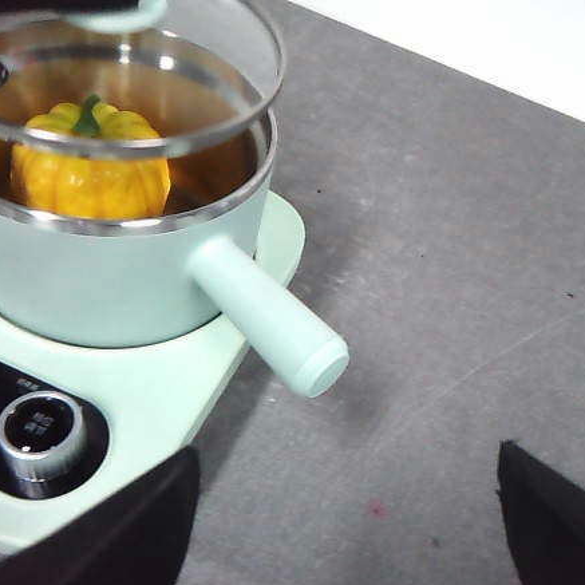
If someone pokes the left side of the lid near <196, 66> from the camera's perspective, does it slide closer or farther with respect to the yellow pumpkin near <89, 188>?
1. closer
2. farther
2
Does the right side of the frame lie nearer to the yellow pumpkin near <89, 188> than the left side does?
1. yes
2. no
2
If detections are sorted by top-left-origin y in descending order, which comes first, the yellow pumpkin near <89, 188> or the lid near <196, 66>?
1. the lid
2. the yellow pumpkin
2
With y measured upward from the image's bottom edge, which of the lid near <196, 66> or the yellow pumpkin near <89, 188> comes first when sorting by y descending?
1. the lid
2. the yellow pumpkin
1
